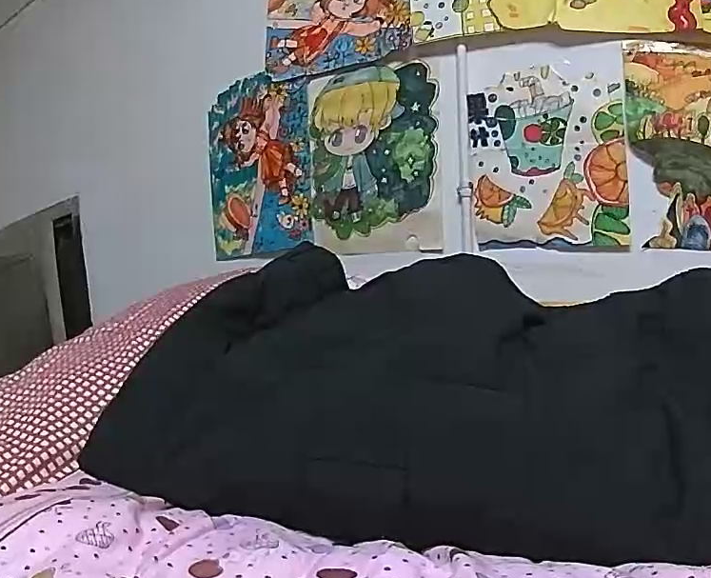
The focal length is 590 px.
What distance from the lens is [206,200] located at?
124.2 centimetres

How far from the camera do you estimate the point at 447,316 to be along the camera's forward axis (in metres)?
0.41

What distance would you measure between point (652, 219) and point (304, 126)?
0.65m

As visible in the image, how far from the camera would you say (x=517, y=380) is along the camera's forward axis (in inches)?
13.55

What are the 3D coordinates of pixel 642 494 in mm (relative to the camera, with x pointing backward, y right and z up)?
(-258, 144, -100)

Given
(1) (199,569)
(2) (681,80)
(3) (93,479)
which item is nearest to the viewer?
(1) (199,569)

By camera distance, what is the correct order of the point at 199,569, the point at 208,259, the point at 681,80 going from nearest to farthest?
the point at 199,569
the point at 681,80
the point at 208,259

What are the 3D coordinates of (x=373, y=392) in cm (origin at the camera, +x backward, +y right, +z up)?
(-34.6, 1.1, -6.1)

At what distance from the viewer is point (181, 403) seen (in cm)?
39.7

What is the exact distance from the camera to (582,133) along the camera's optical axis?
894 millimetres

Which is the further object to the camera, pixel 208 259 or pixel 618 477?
pixel 208 259

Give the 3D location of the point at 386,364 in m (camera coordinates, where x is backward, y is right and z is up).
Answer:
(-0.368, 0.020, -0.047)

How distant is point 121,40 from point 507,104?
3.288 ft

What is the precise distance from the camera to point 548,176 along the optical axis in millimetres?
926

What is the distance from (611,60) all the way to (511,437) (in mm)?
795

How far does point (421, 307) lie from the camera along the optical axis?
1.386ft

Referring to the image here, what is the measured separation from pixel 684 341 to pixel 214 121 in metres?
1.08

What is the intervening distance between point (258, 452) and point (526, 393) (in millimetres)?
163

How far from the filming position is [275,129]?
3.764 feet

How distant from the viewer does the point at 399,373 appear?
358mm

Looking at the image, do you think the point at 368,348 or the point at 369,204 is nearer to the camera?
the point at 368,348

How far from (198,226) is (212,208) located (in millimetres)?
54

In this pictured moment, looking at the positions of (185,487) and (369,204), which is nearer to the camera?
(185,487)
